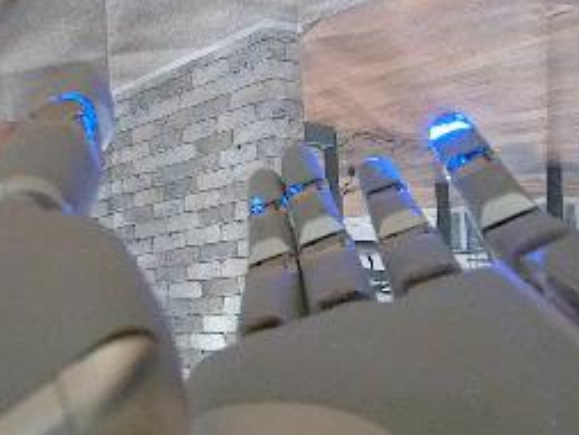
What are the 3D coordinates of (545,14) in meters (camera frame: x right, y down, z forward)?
(0.228, -0.171, 0.491)

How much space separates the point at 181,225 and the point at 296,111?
171 millimetres

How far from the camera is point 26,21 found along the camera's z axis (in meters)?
0.559

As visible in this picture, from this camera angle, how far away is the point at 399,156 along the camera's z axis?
1.751 feet

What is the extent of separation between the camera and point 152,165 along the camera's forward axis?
1.827 ft

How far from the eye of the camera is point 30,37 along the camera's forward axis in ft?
1.838

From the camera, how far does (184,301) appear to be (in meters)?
0.565

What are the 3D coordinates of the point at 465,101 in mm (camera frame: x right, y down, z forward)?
(168, -106, 523)

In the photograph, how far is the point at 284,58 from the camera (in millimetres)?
535

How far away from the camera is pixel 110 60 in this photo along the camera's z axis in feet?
1.806

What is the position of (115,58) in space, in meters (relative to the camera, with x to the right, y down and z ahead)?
(-0.201, -0.168, 0.549)

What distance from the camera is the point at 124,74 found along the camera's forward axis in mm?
550

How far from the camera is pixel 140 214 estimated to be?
563 millimetres
